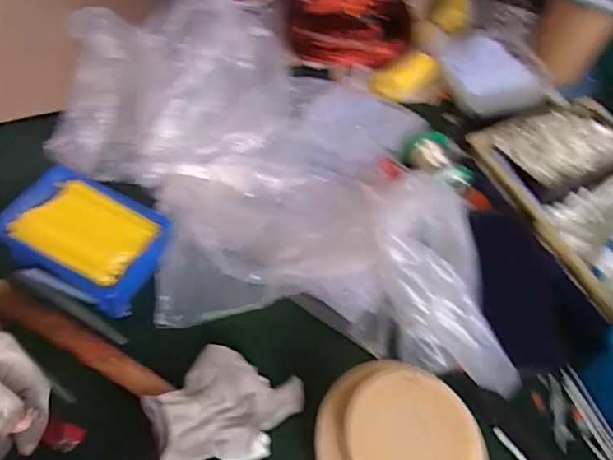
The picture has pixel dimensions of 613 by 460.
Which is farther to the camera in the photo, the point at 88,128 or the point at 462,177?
the point at 462,177

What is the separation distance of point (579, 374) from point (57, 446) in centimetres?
46.9

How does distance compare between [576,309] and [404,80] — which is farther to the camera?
[404,80]

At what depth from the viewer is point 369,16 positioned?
806 millimetres

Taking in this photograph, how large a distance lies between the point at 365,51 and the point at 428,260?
436 millimetres

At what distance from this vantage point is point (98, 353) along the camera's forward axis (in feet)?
1.54

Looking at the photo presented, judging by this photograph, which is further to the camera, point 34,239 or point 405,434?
point 34,239

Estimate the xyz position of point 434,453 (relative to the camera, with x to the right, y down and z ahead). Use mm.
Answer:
(79, 139, 346)

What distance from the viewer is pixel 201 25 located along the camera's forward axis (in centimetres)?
53.2

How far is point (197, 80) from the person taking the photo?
0.49 m

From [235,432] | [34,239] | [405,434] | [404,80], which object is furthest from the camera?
[404,80]

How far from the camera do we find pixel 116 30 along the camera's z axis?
0.52 m

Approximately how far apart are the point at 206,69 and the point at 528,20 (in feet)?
1.87

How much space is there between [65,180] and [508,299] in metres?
0.51

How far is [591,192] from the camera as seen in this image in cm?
59.3

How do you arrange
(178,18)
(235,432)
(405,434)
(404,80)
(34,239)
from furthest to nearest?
(404,80) > (178,18) > (34,239) > (235,432) > (405,434)

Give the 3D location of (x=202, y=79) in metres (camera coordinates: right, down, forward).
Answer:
(-0.104, -0.149, 0.501)

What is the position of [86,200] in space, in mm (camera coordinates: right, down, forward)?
(-223, -31, 517)

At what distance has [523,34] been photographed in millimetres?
807

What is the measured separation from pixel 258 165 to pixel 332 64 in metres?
0.30

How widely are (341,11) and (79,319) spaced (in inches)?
23.20

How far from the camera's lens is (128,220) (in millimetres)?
511

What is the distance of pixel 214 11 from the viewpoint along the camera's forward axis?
0.55m
